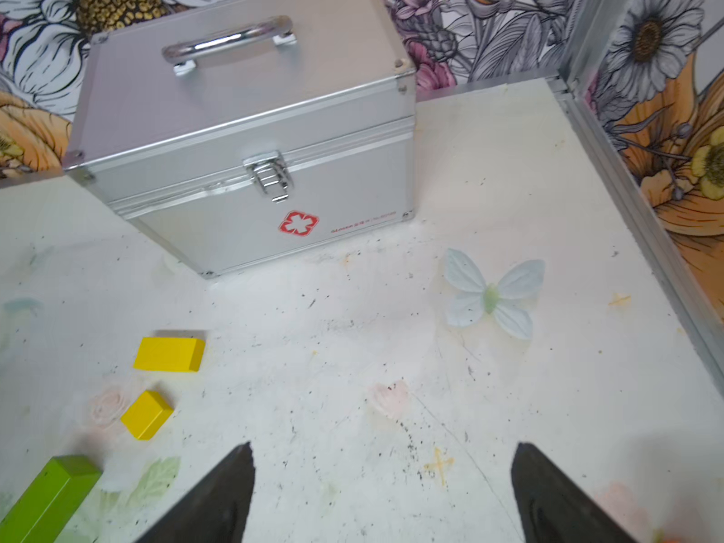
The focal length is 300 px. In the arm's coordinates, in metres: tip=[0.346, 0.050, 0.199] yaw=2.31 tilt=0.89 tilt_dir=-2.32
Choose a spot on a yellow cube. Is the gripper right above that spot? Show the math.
Yellow cube: at (145, 415)
Spot straight below the gripper: (403, 441)
Error right in the picture ≈ -0.237 m
Error up in the picture ≈ 0.022 m
Picture right, in the arm's axes = (cos(yaw), sin(yaw)) = (cos(2.31), sin(2.31)) = (-0.674, 0.739)
Picture up, in the arm's axes = (-sin(yaw), cos(yaw)) = (-0.739, -0.674)
Move = error right * picture right + error up * picture up = -0.237 * (-0.674, 0.739) + 0.022 * (-0.739, -0.674) = (0.143, -0.190) m
New position = tip + move = (0.346, 0.050) + (0.143, -0.190) = (0.489, -0.140) m
Distance to move = sqrt(0.143^2 + (-0.190)^2) = 0.238 m
Lined up (within 0.02 m)? 0.238 >= 0.02, so no
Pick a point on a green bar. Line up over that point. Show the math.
Green bar: at (49, 502)
Spot straight below the gripper: (403, 441)
Error right in the picture ≈ -0.293 m
Error up in the picture ≈ -0.042 m
Picture right, in the arm's axes = (cos(yaw), sin(yaw)) = (cos(2.31), sin(2.31)) = (-0.674, 0.739)
Picture up, in the arm's axes = (-sin(yaw), cos(yaw)) = (-0.739, -0.674)
Move = error right * picture right + error up * picture up = -0.293 * (-0.674, 0.739) + (-0.042) * (-0.739, -0.674) = (0.229, -0.188) m
New position = tip + move = (0.346, 0.050) + (0.229, -0.188) = (0.575, -0.138) m
Distance to move = sqrt(0.229^2 + (-0.188)^2) = 0.296 m
Already lined up (within 0.02 m)? 0.296 >= 0.02, so no
